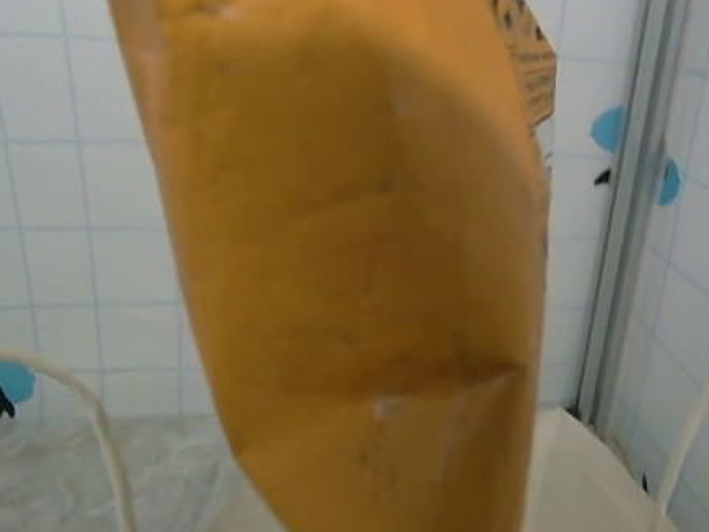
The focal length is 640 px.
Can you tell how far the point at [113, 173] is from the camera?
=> 0.595 m.
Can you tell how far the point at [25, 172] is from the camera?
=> 0.589 m.
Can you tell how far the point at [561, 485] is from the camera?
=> 0.594 m.
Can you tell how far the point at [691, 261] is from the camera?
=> 0.546 m.
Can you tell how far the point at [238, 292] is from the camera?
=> 0.057 m.
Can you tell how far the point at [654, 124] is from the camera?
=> 0.575 m.
